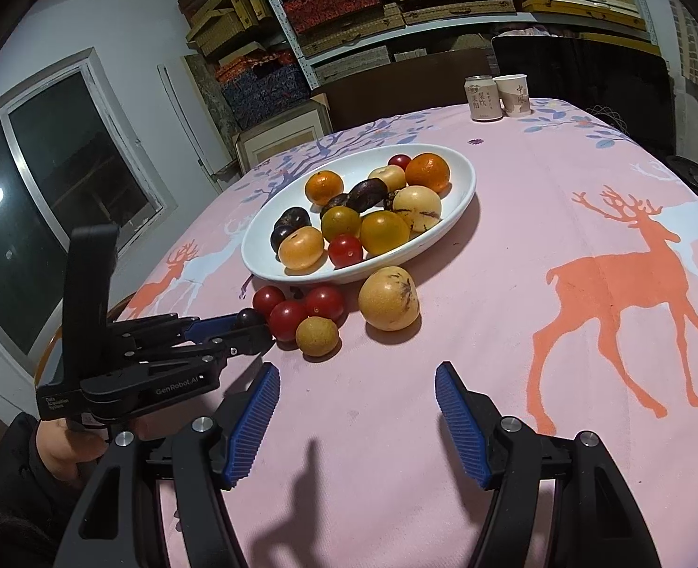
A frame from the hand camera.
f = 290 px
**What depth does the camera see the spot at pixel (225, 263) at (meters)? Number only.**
0.363

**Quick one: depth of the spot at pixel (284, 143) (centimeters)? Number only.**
144.1

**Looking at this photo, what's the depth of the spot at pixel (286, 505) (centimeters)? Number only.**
12.2

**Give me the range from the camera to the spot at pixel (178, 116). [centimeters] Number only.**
122.9

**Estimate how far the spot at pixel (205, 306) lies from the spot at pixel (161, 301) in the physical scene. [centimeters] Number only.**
11.9

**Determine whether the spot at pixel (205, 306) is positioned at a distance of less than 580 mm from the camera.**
Yes.

